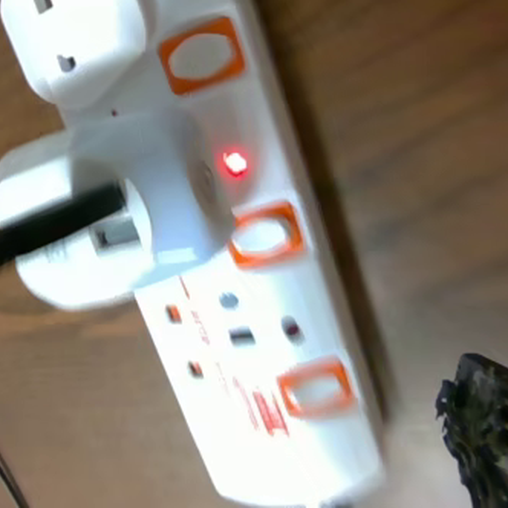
Question: How far must you still advance to be level with the narrow white power strip seen at (x=136, y=40)?
Answer: about 7.6 centimetres

Question: Should you shift left or right to be lined up with the narrow white power strip seen at (x=136, y=40)?
Answer: left

Question: How far should the fingers shift up or down, in the wrist frame, to be in line with the narrow white power strip seen at (x=136, y=40)?
Answer: up: 6.2 centimetres

